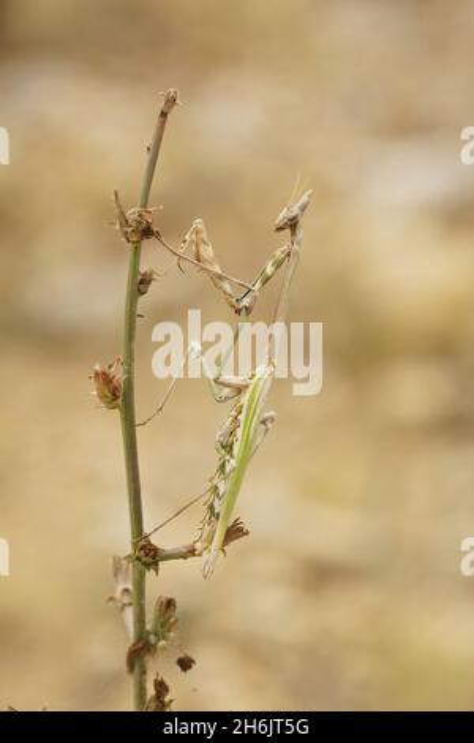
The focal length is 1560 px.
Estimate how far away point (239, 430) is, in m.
0.274
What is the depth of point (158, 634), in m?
0.252
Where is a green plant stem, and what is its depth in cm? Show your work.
Position in the image: (130, 413)
Edge pixels: (135, 707), (168, 90)
Span in pixels = √((168 - 135)² + (707 - 90)²) = 618 px
Actual span ≈ 9.9 cm
Depth = focal length × actual span / span in pixels = 1560 × 9.9 / 618 = 25.0 cm
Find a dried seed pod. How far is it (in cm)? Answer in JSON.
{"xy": [108, 384], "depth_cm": 24.9}
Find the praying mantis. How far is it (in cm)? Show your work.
Position in the image: (237, 388)
Edge pixels: (206, 577), (285, 207)
Span in pixels = √((285 - 206)² + (577 - 207)²) = 378 px
Actual span ≈ 6.7 cm
Depth = focal length × actual span / span in pixels = 1560 × 6.7 / 378 = 27.7 cm
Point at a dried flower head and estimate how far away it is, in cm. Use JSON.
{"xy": [135, 222], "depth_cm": 24.3}
